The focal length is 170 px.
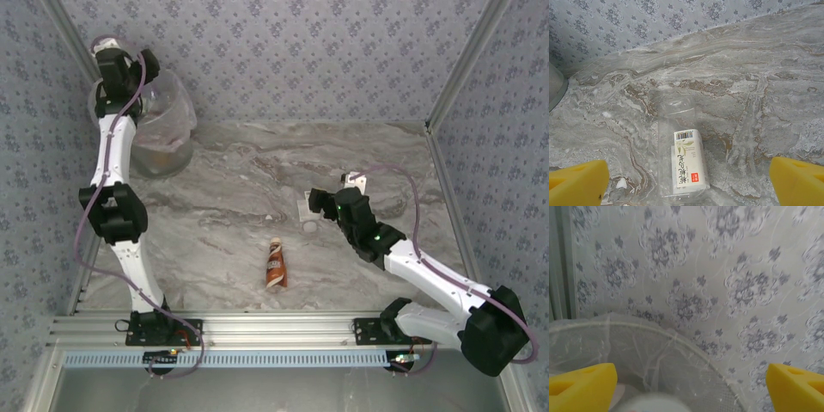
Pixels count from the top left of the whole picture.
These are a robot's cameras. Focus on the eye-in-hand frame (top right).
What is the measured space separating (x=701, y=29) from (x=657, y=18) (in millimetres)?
137

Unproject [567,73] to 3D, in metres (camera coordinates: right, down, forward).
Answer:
(-0.422, -0.106, 0.585)

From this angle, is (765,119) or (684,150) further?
(765,119)

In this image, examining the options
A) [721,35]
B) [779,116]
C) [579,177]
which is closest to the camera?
[579,177]

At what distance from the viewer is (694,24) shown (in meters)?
0.504

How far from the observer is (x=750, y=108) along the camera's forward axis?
30.7 centimetres

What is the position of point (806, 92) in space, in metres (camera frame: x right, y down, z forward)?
(0.211, -0.018, 0.292)

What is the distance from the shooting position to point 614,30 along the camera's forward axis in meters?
0.525

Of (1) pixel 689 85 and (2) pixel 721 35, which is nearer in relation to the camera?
(1) pixel 689 85

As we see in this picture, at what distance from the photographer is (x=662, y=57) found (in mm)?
473

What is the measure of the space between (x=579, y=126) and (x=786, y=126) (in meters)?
0.446

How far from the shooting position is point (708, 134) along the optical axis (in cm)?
30.2

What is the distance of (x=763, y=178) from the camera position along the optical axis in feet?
0.782

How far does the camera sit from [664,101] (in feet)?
1.233

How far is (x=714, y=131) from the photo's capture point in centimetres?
30.1

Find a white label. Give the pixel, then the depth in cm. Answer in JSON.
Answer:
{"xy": [685, 161], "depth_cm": 23.4}

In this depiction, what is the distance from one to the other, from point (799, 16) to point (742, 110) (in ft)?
0.996

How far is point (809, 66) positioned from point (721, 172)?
0.864ft
